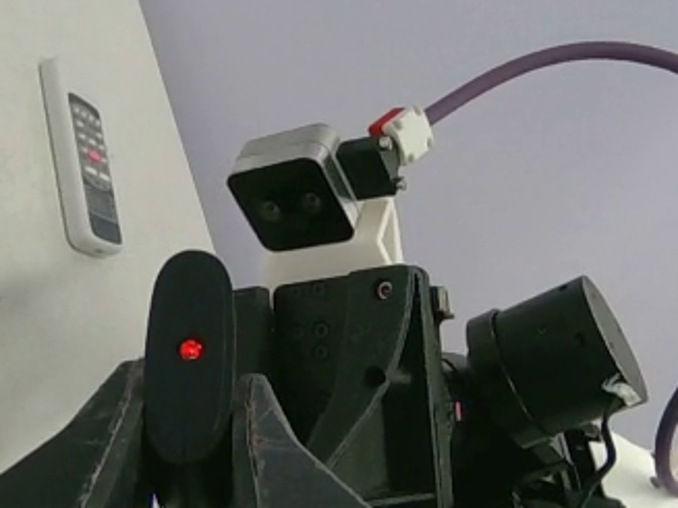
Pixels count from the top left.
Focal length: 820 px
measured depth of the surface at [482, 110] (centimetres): 77.9
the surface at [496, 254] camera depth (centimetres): 80.1
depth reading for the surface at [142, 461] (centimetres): 10.9
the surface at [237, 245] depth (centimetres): 81.9
